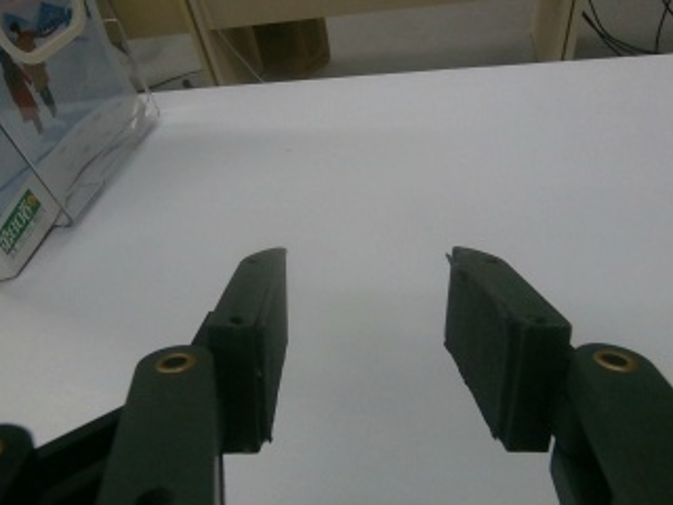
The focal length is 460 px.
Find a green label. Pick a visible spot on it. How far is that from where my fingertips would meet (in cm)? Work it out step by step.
Where the fingertips would meet: at (363, 280), depth ≈ 11.2 cm
Green label: at (19, 221), depth ≈ 28.4 cm
Forward = object depth - fingertip depth = 28.4 - 11.2 = 17.2 cm
Right of the fingertips ≈ -20.1 cm
Down from the fingertips ≈ -2.6 cm
Straight-line distance = √(forward² + right² + down²) = √(17.2² + (-20.1)² + (-2.6)²) = 26.6 cm
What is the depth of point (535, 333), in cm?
6.9
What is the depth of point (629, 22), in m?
1.750
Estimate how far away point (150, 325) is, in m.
0.236
